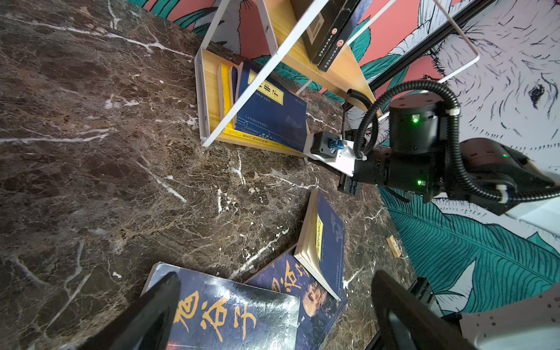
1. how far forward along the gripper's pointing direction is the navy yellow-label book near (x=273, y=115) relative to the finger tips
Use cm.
34.2
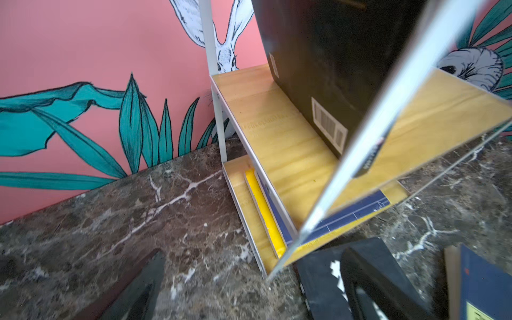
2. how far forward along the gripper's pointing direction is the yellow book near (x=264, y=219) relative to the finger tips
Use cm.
14.5
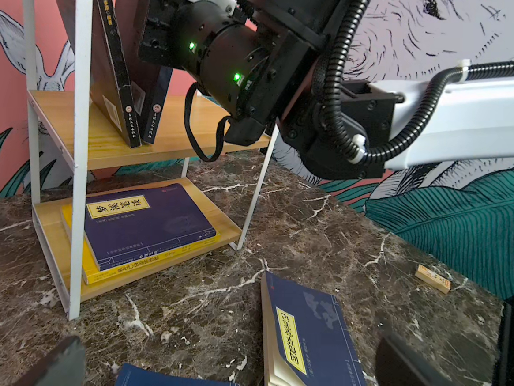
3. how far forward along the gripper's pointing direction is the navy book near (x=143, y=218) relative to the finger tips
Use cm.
33.1
